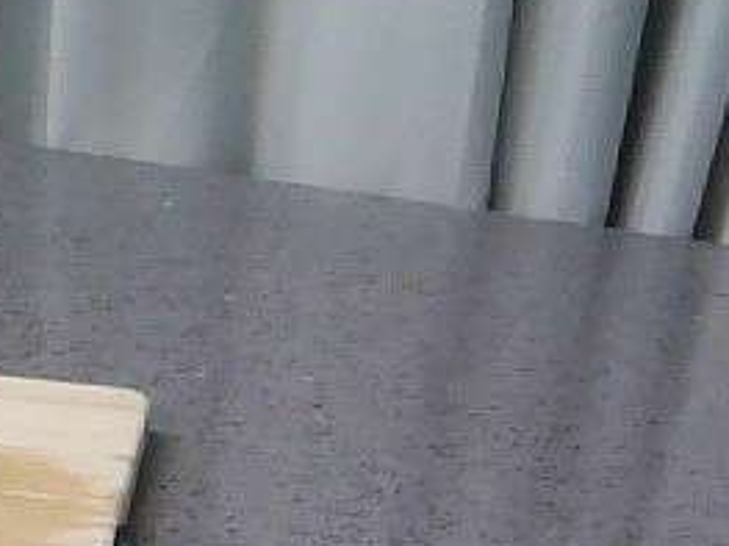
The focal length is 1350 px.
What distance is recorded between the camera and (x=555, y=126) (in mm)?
761

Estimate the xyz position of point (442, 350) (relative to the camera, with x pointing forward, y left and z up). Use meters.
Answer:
(0.591, -0.034, -0.034)

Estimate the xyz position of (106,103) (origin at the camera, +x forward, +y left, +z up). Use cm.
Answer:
(76.2, 13.9, 9.1)

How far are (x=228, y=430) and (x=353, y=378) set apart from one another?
0.239ft

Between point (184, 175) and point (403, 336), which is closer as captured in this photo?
point (403, 336)

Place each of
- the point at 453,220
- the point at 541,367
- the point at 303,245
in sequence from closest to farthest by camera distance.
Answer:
the point at 541,367 < the point at 303,245 < the point at 453,220

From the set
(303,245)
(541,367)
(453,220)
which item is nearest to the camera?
(541,367)

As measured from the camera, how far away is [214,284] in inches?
24.62

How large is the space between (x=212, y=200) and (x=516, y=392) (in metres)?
0.24

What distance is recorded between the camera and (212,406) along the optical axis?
0.52 meters

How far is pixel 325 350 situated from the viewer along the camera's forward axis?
0.57 metres

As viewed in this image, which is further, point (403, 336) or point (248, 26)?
point (248, 26)

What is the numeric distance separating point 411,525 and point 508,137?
1.194ft

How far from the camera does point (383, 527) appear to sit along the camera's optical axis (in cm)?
45.2

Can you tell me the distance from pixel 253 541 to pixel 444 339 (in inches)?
7.51

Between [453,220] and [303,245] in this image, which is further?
[453,220]

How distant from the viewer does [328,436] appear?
507 millimetres

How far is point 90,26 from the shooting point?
743 millimetres

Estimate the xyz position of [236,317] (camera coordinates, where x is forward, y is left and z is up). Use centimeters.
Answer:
(59.6, 5.5, -2.0)

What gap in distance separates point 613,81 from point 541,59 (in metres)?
0.04

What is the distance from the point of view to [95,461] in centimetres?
43.7

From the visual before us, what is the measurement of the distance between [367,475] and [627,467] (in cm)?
10.5

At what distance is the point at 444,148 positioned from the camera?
2.505 feet
